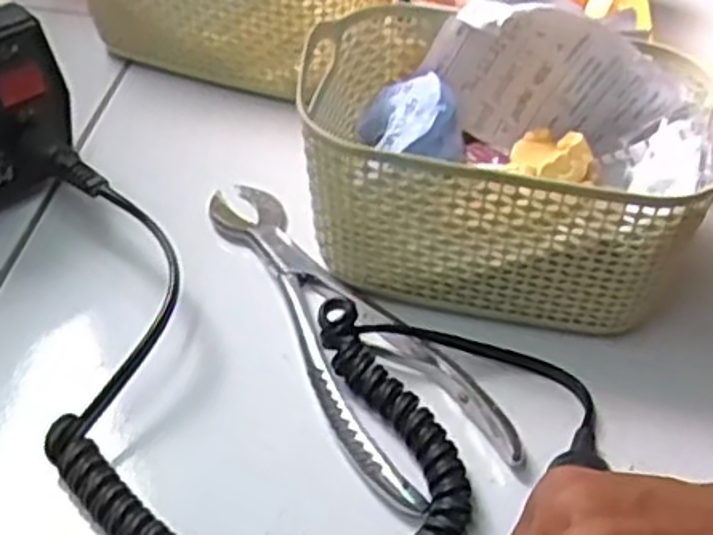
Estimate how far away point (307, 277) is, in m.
0.370
